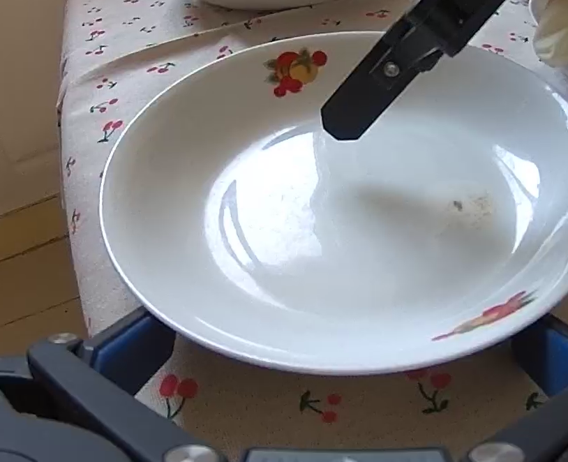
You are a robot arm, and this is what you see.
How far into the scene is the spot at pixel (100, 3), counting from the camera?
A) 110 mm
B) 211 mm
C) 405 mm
C
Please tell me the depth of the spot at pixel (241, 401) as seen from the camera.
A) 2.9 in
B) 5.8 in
B
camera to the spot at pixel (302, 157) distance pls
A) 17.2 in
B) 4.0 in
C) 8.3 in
C
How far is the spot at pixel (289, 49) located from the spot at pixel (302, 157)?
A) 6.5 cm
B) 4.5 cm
A
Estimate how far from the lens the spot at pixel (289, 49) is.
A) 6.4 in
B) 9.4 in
B
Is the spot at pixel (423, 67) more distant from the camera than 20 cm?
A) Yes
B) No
B
